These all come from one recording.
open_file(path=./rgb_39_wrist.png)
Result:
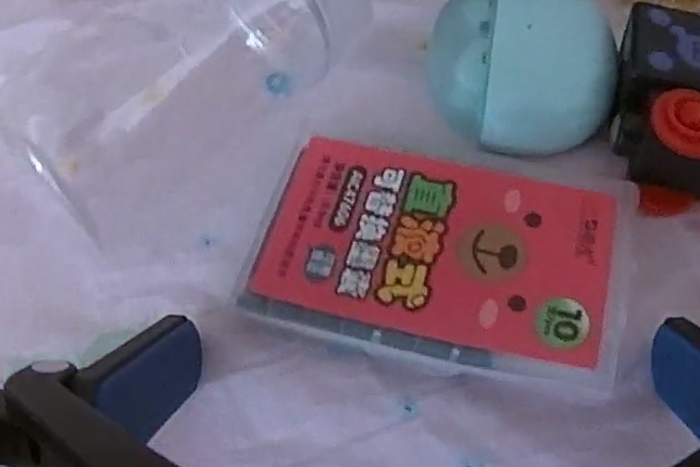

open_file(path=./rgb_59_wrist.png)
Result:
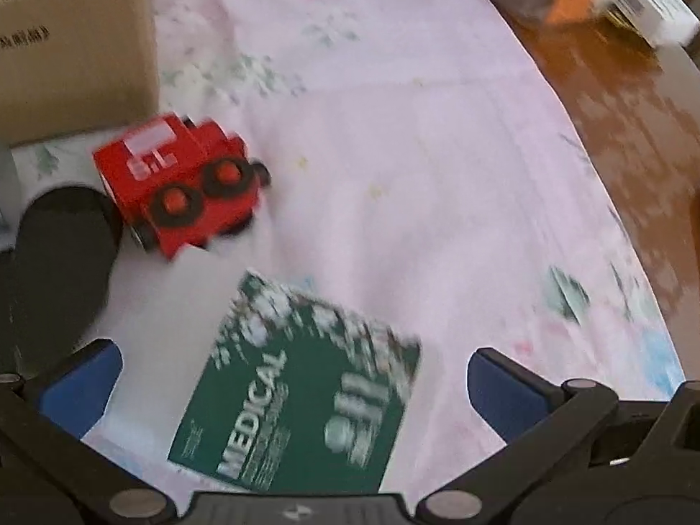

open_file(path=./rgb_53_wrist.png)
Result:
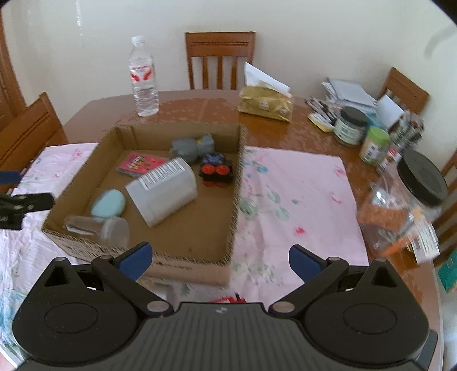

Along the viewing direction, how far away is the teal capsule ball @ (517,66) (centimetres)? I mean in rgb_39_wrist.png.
16.8 centimetres.
